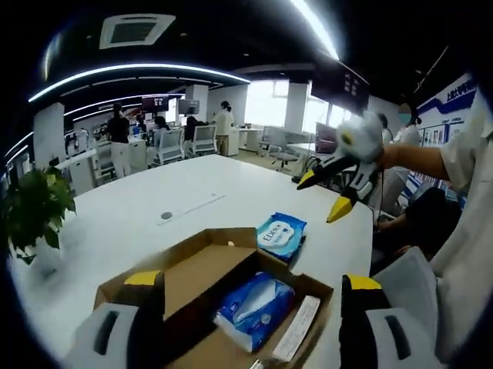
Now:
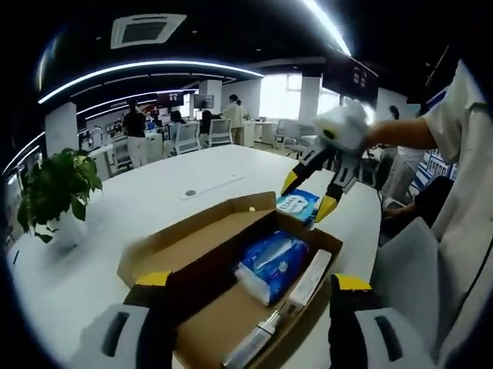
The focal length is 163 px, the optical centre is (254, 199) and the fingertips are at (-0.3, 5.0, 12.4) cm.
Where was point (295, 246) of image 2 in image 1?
[279, 294]
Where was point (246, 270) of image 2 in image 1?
[226, 321]
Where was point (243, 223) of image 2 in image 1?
[220, 268]
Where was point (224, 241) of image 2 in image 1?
[198, 294]
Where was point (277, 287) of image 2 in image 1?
[260, 337]
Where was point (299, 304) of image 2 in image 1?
[282, 360]
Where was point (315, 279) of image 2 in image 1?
[301, 333]
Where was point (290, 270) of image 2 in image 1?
[273, 321]
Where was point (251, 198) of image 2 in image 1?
[230, 232]
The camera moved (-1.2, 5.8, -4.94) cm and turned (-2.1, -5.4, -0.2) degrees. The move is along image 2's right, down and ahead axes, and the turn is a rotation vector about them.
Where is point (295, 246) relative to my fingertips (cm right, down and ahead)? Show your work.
Same point in image 1: (279, 294)
Lens distortion: too large to triangulate
Estimated depth ≈ 27.1 cm
Right of the camera ≈ 7.2 cm
Down from the camera ≈ 8.2 cm
From the fingertips = (right, down, depth) - fingertips = (7.2, 8.2, 27.1) - (-0.3, 5.0, 12.4) = (7.5, 3.2, 14.7) cm
Is that point where the fingertips would close? no
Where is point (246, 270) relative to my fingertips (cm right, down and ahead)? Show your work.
Same point in image 1: (226, 321)
Lens distortion: too large to triangulate
Estimated depth ≈ 25.0 cm
Right of the camera ≈ -1.2 cm
Down from the camera ≈ 11.6 cm
From the fingertips = (right, down, depth) - fingertips = (-1.2, 11.6, 25.0) - (-0.3, 5.0, 12.4) = (-0.9, 6.6, 12.6) cm
Is that point where the fingertips would close? no
